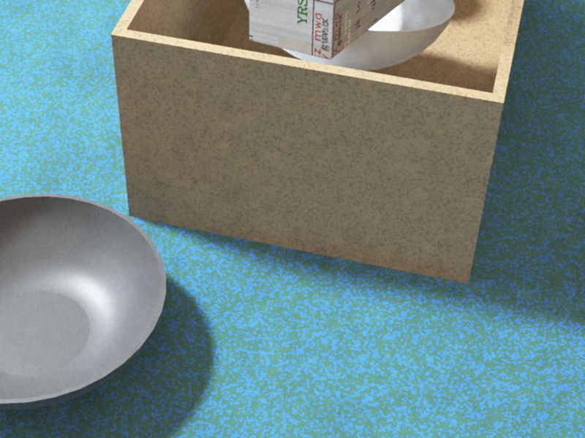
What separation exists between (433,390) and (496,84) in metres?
0.208

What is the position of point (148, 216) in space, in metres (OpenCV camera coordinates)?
(-0.109, -0.002, 0.906)

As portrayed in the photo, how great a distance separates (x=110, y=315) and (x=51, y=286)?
0.173ft

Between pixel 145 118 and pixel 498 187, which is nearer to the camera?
pixel 145 118

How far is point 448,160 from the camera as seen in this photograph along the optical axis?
2.607 ft

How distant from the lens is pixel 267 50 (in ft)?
3.471

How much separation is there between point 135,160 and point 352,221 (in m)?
0.163

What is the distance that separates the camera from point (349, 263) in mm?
883

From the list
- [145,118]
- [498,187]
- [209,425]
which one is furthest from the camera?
[498,187]

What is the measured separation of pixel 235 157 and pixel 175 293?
10.8cm

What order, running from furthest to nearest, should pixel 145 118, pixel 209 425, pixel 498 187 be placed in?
1. pixel 498 187
2. pixel 145 118
3. pixel 209 425

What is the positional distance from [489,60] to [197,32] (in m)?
0.264

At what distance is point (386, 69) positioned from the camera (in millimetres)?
1042

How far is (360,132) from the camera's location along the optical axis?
0.797 m

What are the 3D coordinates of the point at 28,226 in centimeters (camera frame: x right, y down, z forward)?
(-19.0, 0.6, 86.2)

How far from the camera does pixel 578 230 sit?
91.3 cm

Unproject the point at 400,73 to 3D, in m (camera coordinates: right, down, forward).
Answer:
(0.094, -0.127, 1.039)

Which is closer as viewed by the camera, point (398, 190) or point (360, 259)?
point (398, 190)

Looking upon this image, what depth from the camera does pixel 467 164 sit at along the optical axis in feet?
2.603

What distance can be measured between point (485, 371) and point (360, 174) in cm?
15.9

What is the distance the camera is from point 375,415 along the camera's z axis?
787mm

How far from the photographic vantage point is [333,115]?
0.792m
